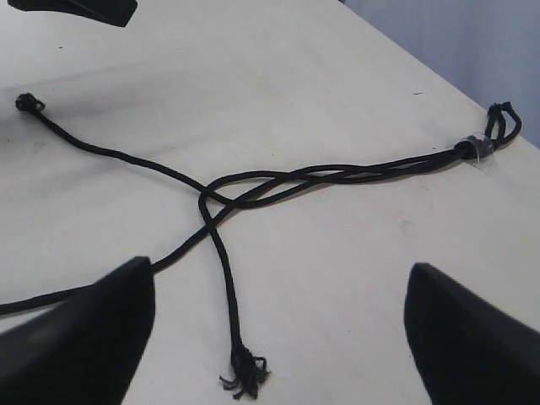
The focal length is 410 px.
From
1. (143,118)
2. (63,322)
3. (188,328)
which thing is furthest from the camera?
(143,118)

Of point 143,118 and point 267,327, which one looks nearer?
point 267,327

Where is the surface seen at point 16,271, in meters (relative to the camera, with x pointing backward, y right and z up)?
(-0.310, -0.186, -0.063)

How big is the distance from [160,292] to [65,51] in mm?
328

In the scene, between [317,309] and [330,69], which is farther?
[330,69]

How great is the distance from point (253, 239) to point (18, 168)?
8.49 inches

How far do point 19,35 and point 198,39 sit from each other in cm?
21.1

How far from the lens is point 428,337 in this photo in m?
0.106

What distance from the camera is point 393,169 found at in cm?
46.3

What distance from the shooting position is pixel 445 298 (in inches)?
3.79

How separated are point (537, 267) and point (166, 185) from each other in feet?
1.222

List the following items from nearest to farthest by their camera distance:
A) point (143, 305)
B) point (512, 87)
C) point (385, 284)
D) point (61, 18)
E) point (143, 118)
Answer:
point (143, 305)
point (385, 284)
point (143, 118)
point (61, 18)
point (512, 87)

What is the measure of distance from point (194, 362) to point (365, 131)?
332 mm

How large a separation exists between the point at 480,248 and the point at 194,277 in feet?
0.929

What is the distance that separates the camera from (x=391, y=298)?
35.9 cm

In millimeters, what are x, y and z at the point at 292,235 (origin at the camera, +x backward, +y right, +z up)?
(-380, 21, -46)

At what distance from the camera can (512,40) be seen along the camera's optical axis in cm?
77.3

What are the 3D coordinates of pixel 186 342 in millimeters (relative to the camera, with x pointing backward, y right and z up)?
(-301, -59, -112)

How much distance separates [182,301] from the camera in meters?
0.320

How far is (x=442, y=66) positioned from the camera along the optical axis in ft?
2.969

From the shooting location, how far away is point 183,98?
18.78 inches

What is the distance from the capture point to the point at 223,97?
19.41 inches

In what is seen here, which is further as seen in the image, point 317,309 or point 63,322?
point 317,309
